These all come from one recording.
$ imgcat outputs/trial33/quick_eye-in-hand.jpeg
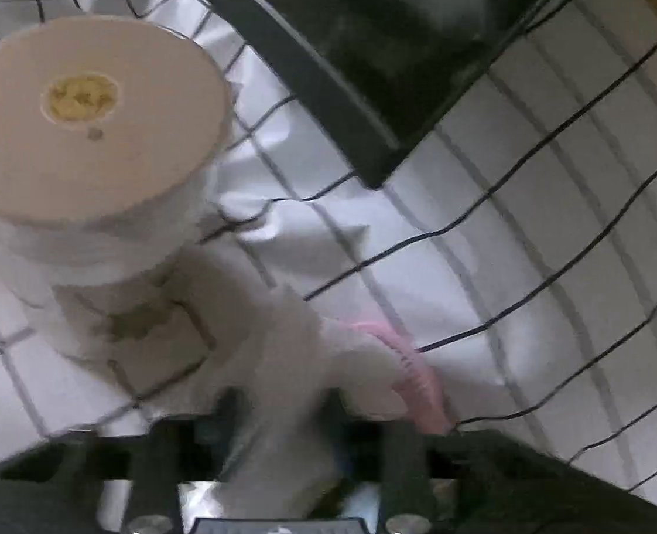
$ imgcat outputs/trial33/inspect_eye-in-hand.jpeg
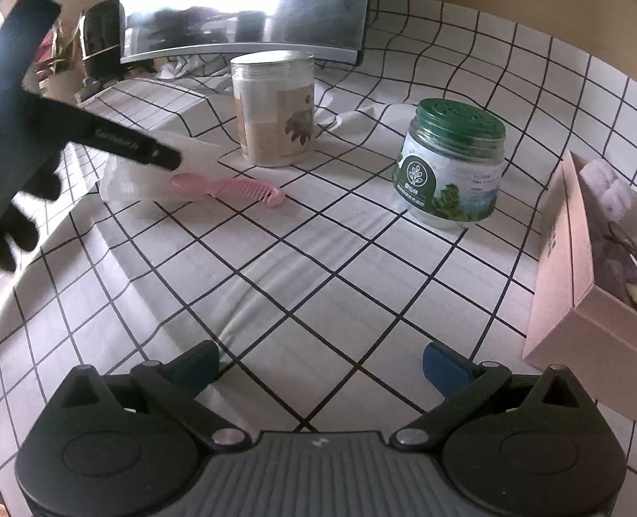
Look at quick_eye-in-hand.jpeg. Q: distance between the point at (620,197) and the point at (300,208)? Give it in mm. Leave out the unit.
147
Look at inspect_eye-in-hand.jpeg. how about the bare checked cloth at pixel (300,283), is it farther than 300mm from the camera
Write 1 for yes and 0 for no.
0
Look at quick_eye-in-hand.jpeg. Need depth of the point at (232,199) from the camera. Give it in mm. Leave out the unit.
184
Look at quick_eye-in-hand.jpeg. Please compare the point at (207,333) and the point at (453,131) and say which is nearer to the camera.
point at (207,333)
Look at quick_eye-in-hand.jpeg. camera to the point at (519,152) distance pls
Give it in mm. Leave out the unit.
171
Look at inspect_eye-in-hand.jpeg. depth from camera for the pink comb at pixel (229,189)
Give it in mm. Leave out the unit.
256
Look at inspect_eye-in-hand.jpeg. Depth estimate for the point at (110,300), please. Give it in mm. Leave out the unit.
172
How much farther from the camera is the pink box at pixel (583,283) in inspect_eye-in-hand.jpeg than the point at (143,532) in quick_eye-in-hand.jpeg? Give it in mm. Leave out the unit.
57
